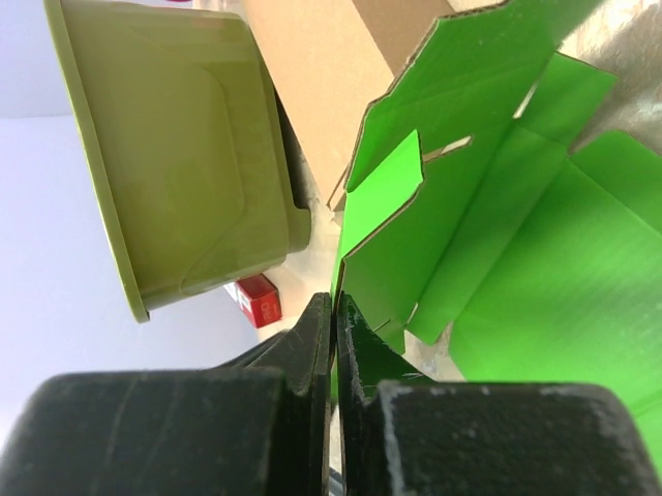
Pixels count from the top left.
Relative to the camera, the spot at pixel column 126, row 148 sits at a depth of 29 centimetres.
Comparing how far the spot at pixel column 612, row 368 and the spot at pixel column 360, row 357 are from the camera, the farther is the spot at pixel column 612, row 368.
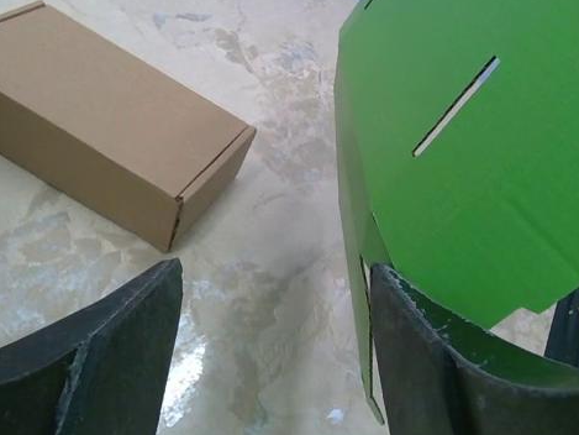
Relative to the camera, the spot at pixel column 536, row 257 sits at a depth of 12 centimetres.
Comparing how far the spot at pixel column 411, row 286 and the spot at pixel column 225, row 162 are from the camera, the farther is the spot at pixel column 225, row 162.
